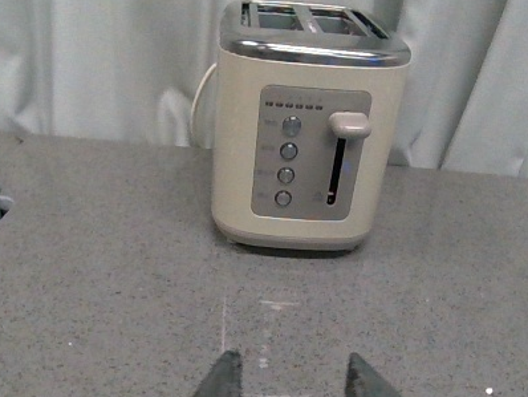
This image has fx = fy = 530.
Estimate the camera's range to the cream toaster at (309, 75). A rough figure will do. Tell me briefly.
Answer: Looking through the camera, the cream toaster at (309, 75) is about 40 cm away.
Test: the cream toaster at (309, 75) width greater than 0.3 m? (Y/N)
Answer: N
